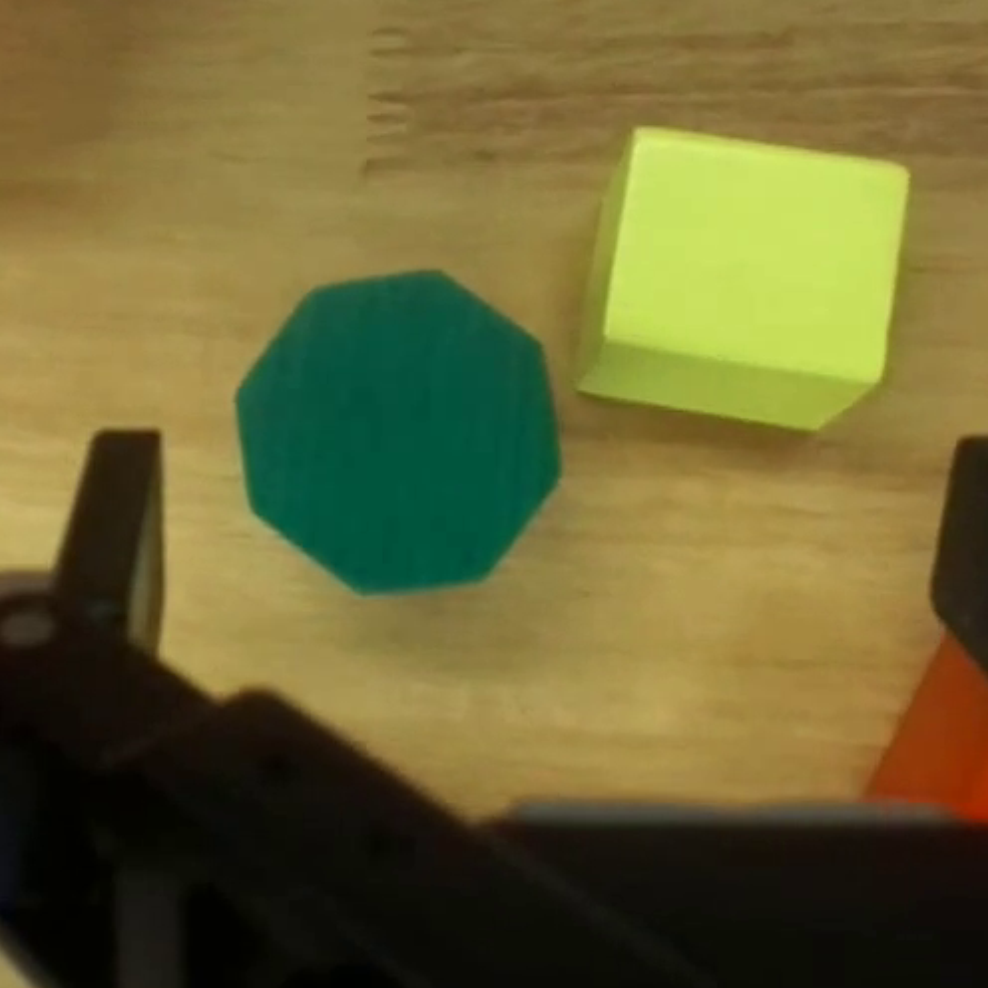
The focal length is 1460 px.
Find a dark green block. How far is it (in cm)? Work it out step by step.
Position in the image: (391, 401)
Edge pixels: (275, 339), (525, 523)
Size in pixels = √((525 − 275)² + (523 − 339)²) = 310 px
Actual size ≈ 3.6 cm
Distance from the camera = focal length × actual size / size in pixels = 1460 × 3.6 / 310 = 17.0 cm
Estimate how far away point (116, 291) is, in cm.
21.6
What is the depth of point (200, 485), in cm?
21.2
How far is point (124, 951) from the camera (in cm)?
9.8
